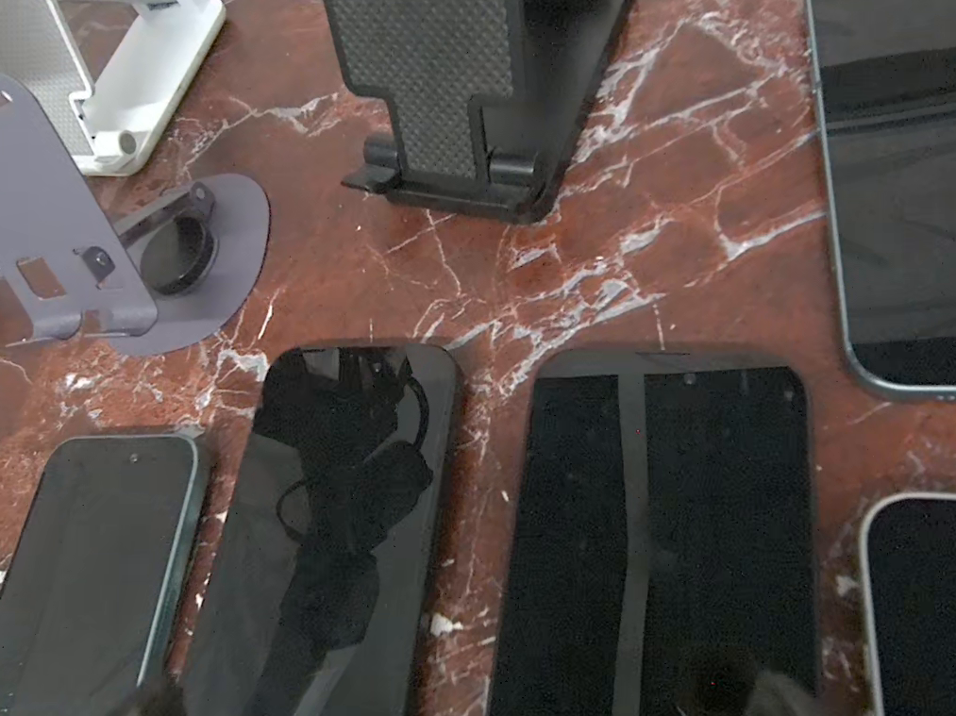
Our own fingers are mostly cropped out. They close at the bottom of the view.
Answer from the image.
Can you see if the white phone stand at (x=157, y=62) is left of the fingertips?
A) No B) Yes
B
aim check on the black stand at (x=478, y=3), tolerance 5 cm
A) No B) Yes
A
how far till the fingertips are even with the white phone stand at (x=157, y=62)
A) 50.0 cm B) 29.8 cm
B
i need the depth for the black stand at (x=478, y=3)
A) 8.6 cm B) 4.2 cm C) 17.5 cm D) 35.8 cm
C
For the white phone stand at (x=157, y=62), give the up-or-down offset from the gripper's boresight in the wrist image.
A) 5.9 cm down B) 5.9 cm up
B
